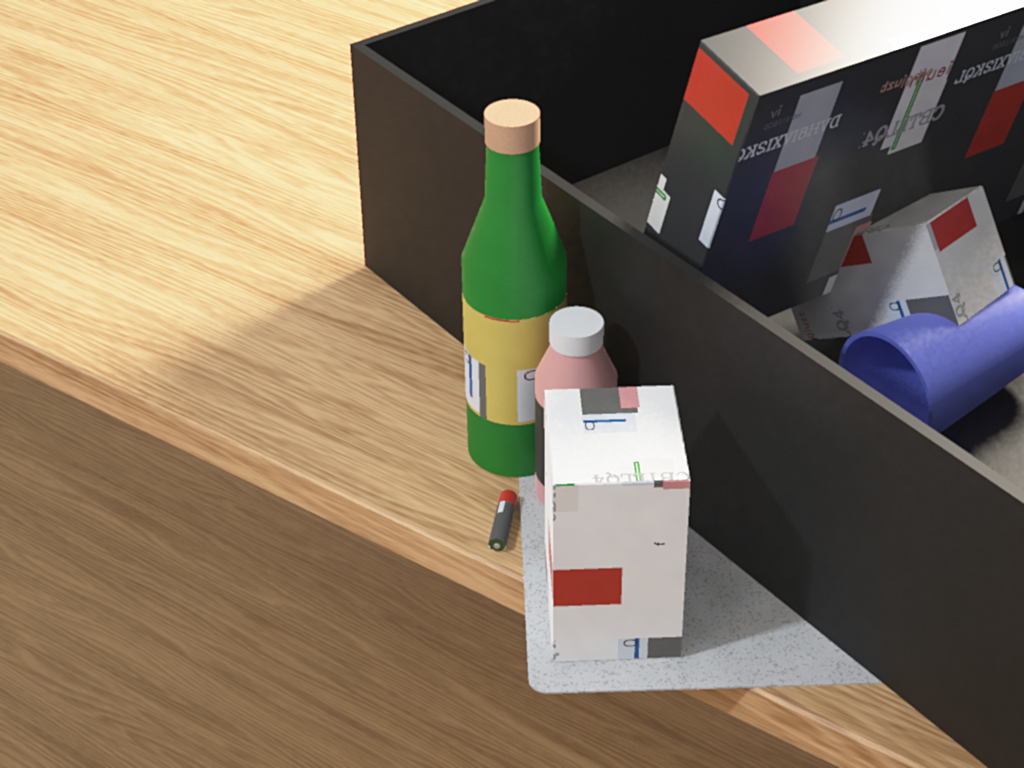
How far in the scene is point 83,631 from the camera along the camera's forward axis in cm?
223.0

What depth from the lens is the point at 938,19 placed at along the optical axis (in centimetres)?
112.2

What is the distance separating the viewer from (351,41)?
1654 mm

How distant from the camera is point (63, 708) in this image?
2137 millimetres

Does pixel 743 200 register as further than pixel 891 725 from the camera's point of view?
Yes

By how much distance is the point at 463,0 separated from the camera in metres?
1.71

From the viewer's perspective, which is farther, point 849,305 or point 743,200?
point 849,305

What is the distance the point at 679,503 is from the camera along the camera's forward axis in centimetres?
101.2

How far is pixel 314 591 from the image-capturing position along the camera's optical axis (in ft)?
7.47

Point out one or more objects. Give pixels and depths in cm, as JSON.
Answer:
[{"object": "battery", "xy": [502, 520], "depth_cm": 115.5}]

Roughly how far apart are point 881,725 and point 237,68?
83.3 centimetres

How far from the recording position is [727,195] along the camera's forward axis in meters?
1.09

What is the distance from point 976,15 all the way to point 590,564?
38.6cm

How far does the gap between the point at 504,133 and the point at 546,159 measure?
14.11 inches

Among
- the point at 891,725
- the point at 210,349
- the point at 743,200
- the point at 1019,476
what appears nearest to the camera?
the point at 891,725

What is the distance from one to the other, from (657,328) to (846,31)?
0.19 metres

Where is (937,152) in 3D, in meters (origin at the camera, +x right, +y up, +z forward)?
(0.256, 0.139, 1.208)

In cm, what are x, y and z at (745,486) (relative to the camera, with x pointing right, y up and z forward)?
(12.8, -5.6, 109.8)
